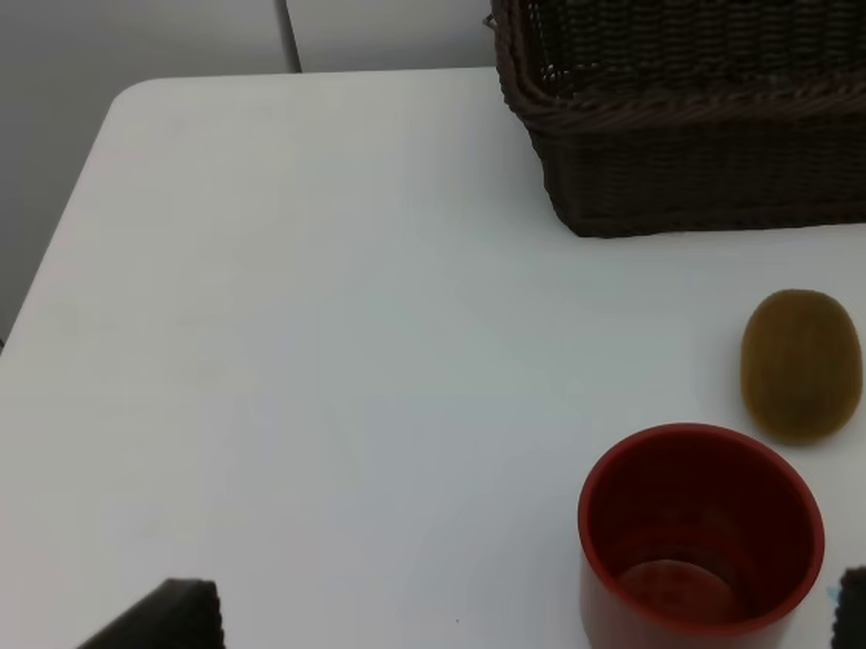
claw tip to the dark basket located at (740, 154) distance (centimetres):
41
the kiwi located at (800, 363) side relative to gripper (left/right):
right
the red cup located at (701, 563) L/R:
right
